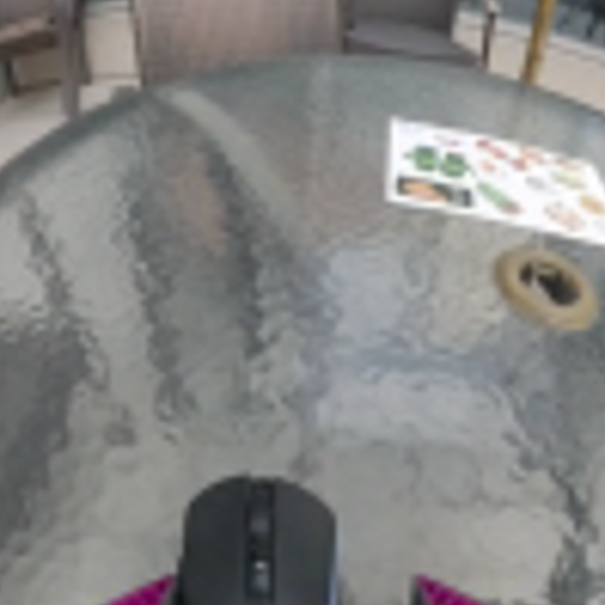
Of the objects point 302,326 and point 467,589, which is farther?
point 302,326

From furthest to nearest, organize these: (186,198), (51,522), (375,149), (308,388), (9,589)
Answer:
(375,149) > (186,198) > (308,388) > (51,522) > (9,589)

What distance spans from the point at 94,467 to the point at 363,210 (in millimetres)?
247

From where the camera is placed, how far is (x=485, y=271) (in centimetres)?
33.4

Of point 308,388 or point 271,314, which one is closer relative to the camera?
point 308,388

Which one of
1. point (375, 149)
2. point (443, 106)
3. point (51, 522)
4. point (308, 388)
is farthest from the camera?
point (443, 106)

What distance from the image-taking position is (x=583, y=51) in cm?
234.0

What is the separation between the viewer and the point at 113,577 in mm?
188

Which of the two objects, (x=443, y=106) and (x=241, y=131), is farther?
(x=443, y=106)

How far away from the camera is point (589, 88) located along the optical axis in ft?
8.07

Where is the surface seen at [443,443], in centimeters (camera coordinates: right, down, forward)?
(6.7, 6.5, 24.2)

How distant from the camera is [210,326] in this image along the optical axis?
0.952 ft

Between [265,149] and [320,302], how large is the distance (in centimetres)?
18.6

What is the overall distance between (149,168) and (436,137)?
255 mm

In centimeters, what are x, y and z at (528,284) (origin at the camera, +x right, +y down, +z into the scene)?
(14.6, -1.5, 32.6)

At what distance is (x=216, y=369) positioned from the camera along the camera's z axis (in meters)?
0.27

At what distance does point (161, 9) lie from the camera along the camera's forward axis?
3.417 ft

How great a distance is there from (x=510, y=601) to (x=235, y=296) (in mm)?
216

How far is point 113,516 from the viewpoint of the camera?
0.21 metres

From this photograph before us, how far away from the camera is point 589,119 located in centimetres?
56.6

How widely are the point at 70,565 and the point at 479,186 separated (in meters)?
0.39

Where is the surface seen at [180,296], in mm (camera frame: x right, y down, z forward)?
(-71, -5, 307)

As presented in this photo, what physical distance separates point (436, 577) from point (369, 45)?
6.409 feet
